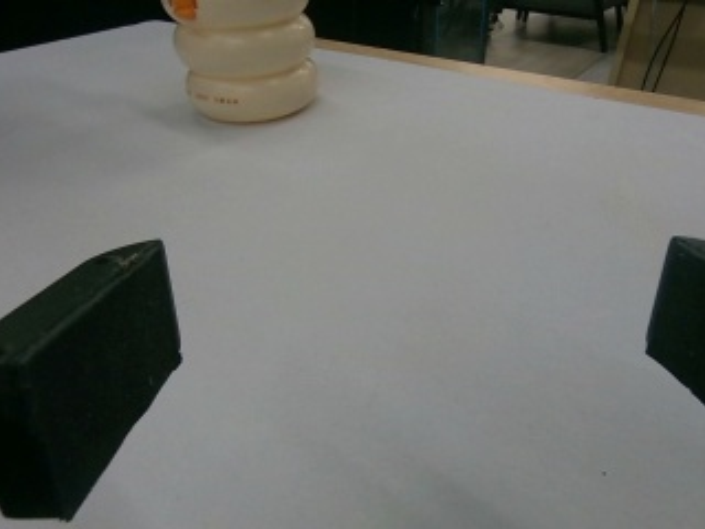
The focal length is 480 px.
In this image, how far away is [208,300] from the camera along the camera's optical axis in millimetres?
209

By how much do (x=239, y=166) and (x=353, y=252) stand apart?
0.402 feet

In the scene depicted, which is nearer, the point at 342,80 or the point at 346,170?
the point at 346,170

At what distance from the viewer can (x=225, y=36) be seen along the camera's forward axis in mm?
322

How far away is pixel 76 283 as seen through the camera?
73mm

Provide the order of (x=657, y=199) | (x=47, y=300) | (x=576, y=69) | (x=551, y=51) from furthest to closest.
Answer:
1. (x=551, y=51)
2. (x=576, y=69)
3. (x=657, y=199)
4. (x=47, y=300)

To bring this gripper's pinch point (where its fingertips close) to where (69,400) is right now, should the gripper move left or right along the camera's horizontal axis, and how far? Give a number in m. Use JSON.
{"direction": "left", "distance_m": 0.051}

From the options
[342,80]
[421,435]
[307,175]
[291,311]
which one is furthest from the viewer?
[342,80]

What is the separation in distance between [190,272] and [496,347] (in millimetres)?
140

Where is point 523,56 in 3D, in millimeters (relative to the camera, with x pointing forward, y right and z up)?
(2916, 1065, 1297)

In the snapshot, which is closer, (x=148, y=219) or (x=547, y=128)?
(x=148, y=219)

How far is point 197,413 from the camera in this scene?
0.535 feet

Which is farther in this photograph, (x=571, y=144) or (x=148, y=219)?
(x=571, y=144)

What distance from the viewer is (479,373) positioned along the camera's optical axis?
0.549ft

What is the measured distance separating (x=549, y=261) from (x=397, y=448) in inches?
4.57

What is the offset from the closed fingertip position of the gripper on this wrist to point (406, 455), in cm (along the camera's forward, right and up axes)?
(3.4, 0.2, -5.0)

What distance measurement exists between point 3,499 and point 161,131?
341 mm

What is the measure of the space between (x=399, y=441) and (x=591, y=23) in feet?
14.015

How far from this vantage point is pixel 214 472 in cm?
14.6

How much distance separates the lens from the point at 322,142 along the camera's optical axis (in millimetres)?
331

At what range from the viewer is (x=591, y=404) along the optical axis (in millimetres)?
154

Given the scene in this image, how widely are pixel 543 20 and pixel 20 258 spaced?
421.0 cm

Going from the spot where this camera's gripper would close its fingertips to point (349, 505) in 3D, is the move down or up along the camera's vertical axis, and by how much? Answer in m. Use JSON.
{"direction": "down", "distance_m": 0.060}

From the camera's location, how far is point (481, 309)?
0.192m

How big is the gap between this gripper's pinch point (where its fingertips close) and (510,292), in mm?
102

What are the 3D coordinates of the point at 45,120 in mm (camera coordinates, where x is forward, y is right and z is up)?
(394, -246, 116)

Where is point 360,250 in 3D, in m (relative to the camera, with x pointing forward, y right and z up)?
(0.230, 0.004, 0.007)
